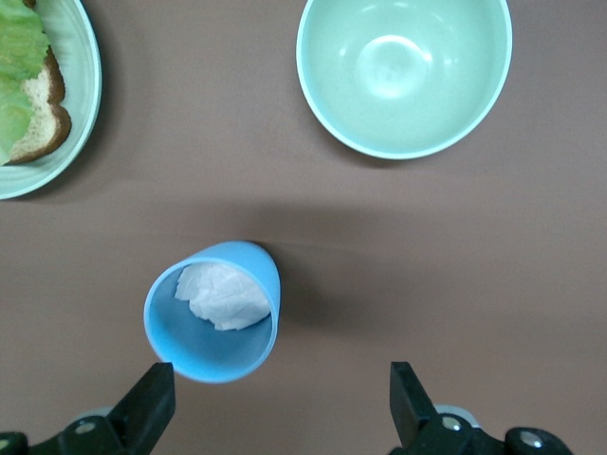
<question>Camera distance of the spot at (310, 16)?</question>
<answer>236 mm</answer>
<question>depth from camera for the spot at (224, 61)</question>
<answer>285 mm</answer>
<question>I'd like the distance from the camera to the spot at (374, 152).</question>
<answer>244 mm</answer>
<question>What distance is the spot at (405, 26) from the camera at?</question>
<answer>263 mm</answer>
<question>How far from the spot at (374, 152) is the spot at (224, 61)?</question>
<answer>142 mm</answer>
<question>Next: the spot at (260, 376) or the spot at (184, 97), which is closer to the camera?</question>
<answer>the spot at (184, 97)</answer>
